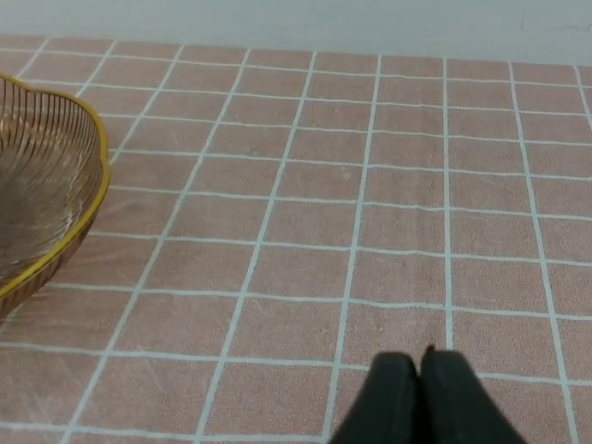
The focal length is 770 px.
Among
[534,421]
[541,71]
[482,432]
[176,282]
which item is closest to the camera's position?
[482,432]

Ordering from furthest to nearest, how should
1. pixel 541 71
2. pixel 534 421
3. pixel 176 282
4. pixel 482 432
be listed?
pixel 541 71 > pixel 176 282 > pixel 534 421 > pixel 482 432

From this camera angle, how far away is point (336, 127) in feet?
1.632

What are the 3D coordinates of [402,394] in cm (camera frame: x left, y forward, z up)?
(-1.4, 9.8, -2.2)

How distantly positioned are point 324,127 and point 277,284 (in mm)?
152

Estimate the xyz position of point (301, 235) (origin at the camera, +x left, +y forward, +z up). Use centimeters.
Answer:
(-0.3, 40.9, -0.7)

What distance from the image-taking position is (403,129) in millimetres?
494

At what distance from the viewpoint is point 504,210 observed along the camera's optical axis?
423 millimetres

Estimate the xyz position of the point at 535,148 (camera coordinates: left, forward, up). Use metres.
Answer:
(-0.149, 0.471, 0.046)

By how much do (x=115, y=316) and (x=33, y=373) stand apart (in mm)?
42

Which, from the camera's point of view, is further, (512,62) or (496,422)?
(512,62)

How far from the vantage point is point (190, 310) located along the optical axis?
36.6 centimetres

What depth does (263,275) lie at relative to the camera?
1.259 ft

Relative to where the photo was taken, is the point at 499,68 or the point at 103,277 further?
the point at 499,68

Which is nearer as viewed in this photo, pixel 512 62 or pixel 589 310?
pixel 589 310

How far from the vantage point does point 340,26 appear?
22.21 inches

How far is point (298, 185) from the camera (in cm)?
44.6

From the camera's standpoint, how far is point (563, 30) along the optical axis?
54.4 cm

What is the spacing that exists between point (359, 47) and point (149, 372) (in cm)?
32.4

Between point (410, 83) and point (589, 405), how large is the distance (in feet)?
0.952

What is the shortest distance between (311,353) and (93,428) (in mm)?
91

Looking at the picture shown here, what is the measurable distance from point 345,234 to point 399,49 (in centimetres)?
21.8

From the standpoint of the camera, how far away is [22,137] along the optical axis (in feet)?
1.405
